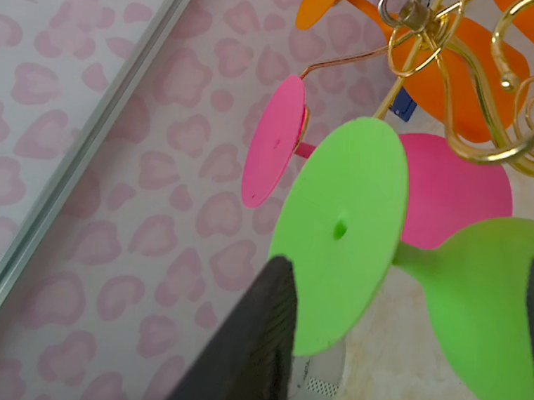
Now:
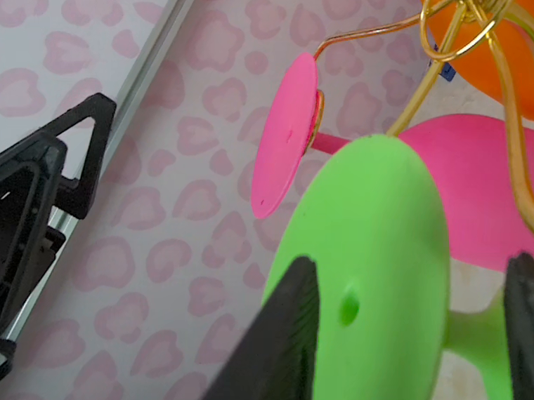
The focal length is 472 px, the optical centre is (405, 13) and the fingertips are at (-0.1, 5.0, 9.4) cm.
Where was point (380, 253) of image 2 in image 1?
[363, 189]
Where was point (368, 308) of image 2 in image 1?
[354, 230]
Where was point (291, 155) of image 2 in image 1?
[277, 164]
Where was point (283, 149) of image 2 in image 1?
[270, 159]
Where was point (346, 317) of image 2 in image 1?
[337, 234]
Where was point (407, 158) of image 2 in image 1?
[387, 131]
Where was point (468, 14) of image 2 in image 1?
[423, 44]
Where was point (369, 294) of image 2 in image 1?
[355, 221]
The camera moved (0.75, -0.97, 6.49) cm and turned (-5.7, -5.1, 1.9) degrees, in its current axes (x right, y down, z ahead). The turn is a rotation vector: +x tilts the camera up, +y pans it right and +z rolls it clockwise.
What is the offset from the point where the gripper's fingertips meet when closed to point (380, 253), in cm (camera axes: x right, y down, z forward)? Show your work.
Same point in image 1: (363, 189)
Lens distortion: small
Corrected for the turn = (363, 189) rotated by (5.7, 5.1, -1.9) degrees = (411, 137)
Shift in y = 137 - 253 = -116 px
Pixels from centre = 137 - 13 = 124 px
Depth = (focal length * move down - pixels from centre * move ahead) / shift = (472 * (-0.97) - 124 * 6.49) / (-116) = (-457.84 - 804.76) / (-116) = -1262.6 / (-116) = 10.9 cm
Right of the camera ~ -0.6 cm
Down from the camera ~ 5.2 cm
Offset = (right, down, depth) - fingertips = (-0.6, 5.2, 10.9) - (-0.1, 5.0, 9.4) = (-0.5, 0.2, 1.5) cm
Would closing now pinch that exact spot? maybe
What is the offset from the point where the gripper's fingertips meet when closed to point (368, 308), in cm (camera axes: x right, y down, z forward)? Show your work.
Same point in image 1: (354, 230)
Lens distortion: small
Corrected for the turn = (354, 230) rotated by (5.7, 5.1, -1.9) degrees = (404, 175)
Shift in y = 175 - 308 = -133 px
Pixels from centre = 175 - 13 = 162 px
Depth = (focal length * move down - pixels from centre * move ahead) / shift = (472 * (-0.97) - 162 * 6.49) / (-133) = (-457.84 - 1051.38) / (-133) = -1509.22 / (-133) = 11.3 cm
Right of the camera ~ -0.9 cm
Down from the camera ~ 6.6 cm
Offset = (right, down, depth) - fingertips = (-0.9, 6.6, 11.3) - (-0.1, 5.0, 9.4) = (-0.8, 1.6, 1.9) cm
Would closing now pinch that exact spot? no
